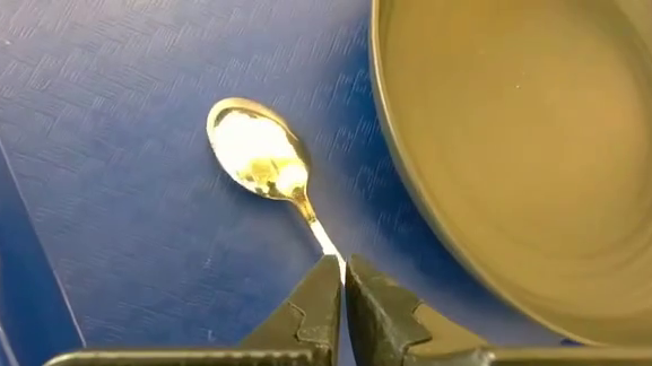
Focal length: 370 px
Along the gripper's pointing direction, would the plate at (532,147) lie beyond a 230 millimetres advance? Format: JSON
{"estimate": false}
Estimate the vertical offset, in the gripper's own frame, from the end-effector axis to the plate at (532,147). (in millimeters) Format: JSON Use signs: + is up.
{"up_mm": 19}
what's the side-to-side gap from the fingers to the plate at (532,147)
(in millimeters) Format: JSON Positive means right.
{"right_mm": 108}
